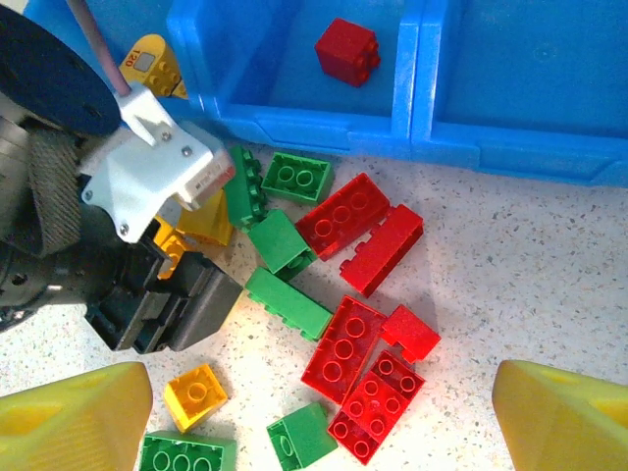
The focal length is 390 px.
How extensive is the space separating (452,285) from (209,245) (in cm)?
19.4

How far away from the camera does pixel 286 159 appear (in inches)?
12.01

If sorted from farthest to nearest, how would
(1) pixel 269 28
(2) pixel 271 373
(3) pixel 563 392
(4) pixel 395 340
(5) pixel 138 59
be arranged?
(5) pixel 138 59 > (1) pixel 269 28 > (2) pixel 271 373 > (4) pixel 395 340 > (3) pixel 563 392

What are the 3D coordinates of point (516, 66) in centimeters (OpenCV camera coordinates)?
(15.3, -13.2, 29.0)

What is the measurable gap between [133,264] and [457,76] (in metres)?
0.271

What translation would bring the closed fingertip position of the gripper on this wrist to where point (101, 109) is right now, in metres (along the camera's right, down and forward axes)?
(-0.085, -0.085, 0.055)

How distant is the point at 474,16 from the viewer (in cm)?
31.0

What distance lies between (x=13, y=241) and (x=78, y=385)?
10.9cm

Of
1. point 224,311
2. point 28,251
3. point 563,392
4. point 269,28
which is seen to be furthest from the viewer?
point 269,28

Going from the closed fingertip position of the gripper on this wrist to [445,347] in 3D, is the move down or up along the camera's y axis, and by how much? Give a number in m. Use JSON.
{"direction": "down", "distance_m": 0.037}

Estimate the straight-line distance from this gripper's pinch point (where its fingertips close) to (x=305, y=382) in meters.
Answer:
0.168

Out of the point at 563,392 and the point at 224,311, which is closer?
the point at 563,392

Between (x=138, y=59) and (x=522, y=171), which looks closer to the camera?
(x=522, y=171)

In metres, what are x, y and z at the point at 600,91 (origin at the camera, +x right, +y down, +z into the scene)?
(0.201, -0.104, 0.268)

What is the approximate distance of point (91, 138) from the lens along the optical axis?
13.9 cm

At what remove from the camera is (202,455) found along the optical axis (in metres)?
0.258

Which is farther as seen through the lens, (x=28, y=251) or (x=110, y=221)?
(x=110, y=221)

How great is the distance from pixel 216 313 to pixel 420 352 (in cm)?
13.1

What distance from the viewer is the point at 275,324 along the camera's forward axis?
290 millimetres

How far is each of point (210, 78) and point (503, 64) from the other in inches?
8.71

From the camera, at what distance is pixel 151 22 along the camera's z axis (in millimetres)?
392

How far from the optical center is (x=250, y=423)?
10.81 inches

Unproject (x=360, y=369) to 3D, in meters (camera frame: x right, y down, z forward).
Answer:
(0.029, 0.083, 0.245)

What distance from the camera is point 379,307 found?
0.273m

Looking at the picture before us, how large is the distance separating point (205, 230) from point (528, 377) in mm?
251

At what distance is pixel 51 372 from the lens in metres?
0.332

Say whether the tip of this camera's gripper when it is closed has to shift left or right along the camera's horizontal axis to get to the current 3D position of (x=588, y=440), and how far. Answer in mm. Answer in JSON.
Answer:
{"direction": "right", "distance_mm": 44}
